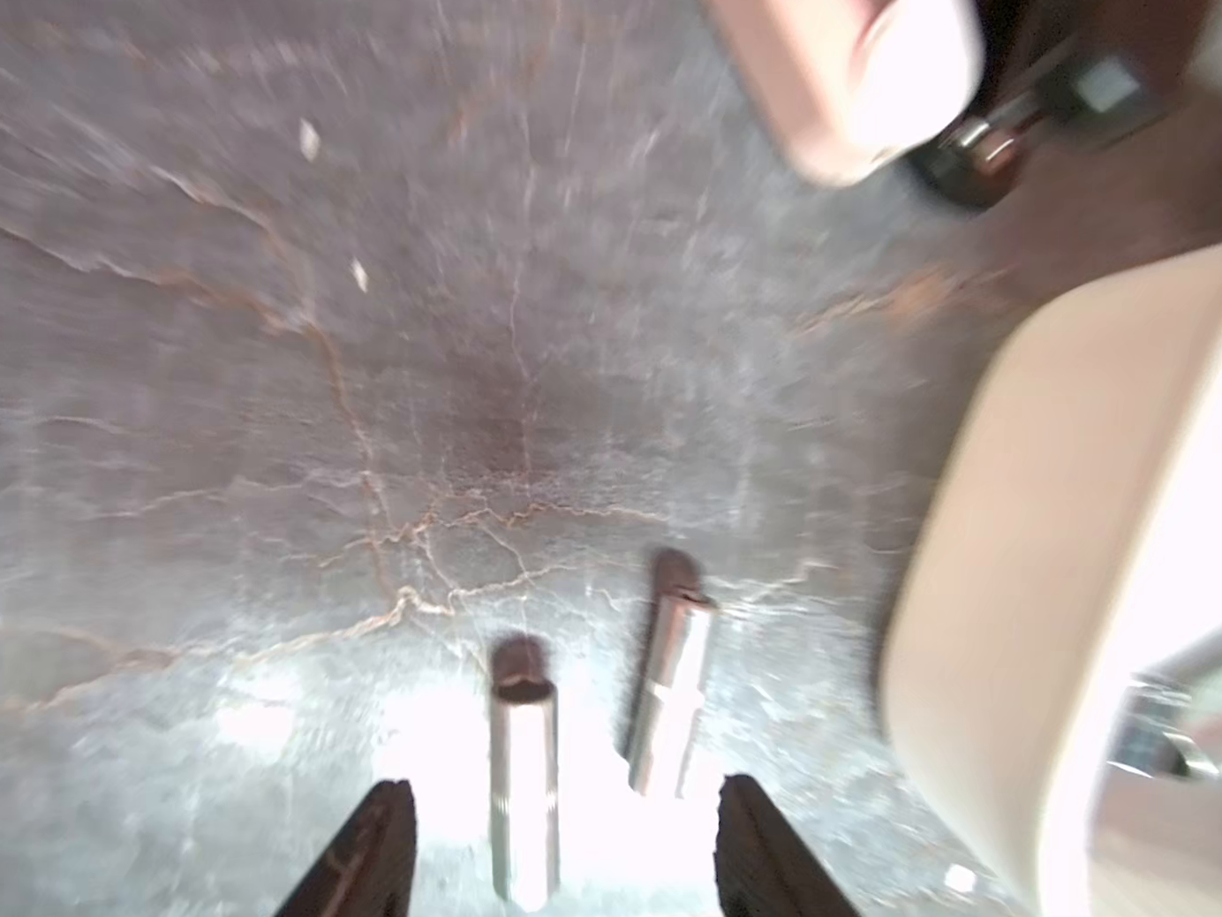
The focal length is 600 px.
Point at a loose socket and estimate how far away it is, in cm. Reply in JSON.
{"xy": [524, 771], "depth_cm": 14.0}
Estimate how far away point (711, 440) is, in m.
0.155
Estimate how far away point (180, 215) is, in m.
0.132
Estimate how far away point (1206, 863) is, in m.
0.188
